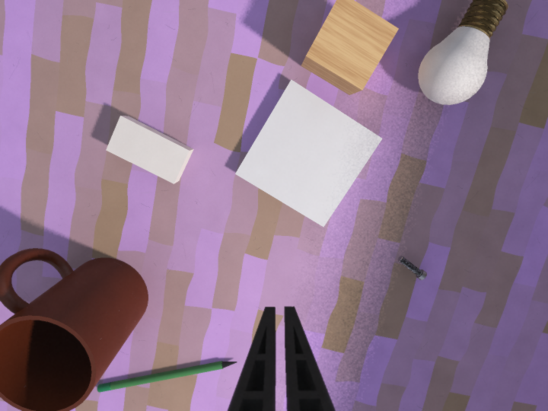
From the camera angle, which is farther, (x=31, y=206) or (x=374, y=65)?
(x=31, y=206)

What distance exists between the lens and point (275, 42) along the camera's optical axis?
0.308 metres

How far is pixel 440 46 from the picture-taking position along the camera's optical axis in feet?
0.910

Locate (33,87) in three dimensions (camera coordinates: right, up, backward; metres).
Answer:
(-0.202, 0.099, -0.315)

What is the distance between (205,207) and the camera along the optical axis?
33.7cm

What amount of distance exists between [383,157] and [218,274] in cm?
18.3

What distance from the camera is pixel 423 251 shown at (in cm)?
34.6

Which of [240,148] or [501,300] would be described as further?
[501,300]

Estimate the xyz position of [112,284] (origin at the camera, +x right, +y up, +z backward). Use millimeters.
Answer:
(-133, -65, -309)

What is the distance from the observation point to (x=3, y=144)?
32.5 centimetres

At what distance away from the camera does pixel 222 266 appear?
34.9cm

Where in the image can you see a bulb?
[461,55]

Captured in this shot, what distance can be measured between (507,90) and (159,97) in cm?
29.4

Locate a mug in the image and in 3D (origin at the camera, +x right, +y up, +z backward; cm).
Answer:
(51, 352), at (-18.2, -12.0, -30.6)

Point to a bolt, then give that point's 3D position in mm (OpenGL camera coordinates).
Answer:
[412,268], at (127, -57, -342)

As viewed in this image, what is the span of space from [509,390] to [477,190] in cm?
21.3

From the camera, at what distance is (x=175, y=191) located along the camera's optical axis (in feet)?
1.096

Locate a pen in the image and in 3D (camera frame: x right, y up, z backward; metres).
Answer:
[164,376], at (-0.107, -0.167, -0.366)

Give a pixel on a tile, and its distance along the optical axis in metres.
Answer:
(307, 154), 0.317 metres

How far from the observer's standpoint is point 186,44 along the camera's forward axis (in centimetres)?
30.8

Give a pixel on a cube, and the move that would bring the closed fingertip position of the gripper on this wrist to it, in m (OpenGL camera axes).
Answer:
[349,46], offset (0.051, 0.154, -0.133)

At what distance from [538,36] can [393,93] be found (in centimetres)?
12.4
